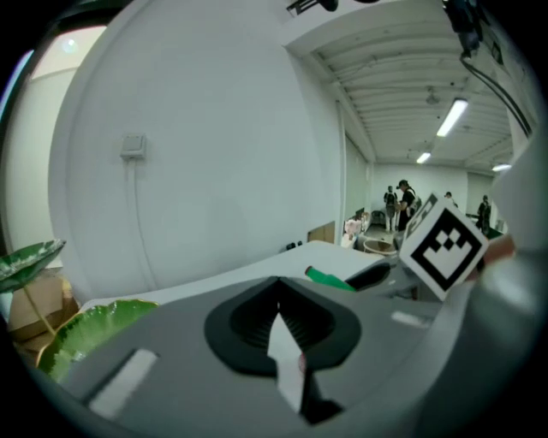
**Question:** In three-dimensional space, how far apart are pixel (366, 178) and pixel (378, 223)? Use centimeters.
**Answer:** ~181 centimeters.

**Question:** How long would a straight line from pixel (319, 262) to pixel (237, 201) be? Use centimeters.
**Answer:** ~47 centimeters.

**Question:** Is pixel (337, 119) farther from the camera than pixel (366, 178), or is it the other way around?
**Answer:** Pixel (366, 178).

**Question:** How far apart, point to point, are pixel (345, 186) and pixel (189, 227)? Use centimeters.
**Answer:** ~177 centimeters.

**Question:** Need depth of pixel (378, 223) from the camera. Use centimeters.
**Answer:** ~405 centimeters.

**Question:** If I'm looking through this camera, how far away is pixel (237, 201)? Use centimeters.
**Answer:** ~60 centimeters.

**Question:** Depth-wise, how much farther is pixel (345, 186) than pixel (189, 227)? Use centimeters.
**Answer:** ~114 centimeters.

